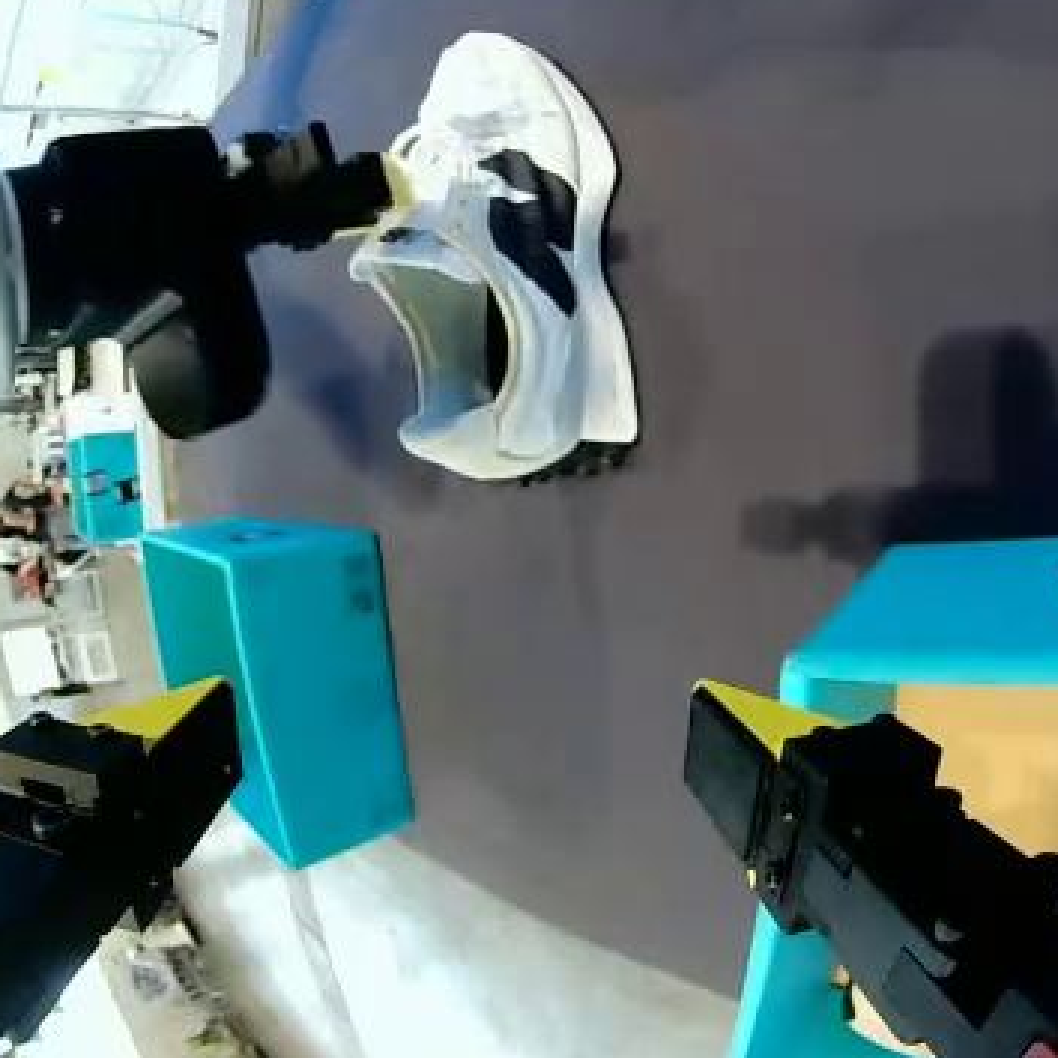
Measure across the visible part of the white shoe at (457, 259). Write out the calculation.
Actual size ~ 14.0 cm
Edge pixels: (350, 269), (600, 246)
Size in pixels = sqrt((600 - 350)**2 + (269 - 246)**2) = 251 px
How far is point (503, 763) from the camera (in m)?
0.45
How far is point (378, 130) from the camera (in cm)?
50.9
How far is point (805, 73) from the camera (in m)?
0.24
